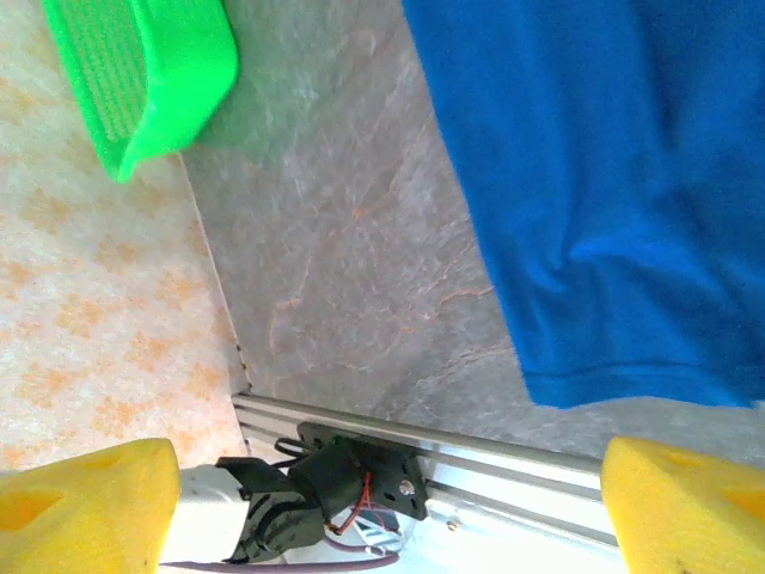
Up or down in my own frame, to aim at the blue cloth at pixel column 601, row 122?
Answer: Up
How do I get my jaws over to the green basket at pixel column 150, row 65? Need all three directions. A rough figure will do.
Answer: 19 cm left, 7 cm up and 34 cm forward
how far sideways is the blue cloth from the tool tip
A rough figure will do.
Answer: 10 cm right
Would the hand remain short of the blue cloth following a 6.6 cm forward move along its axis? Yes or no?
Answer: Yes
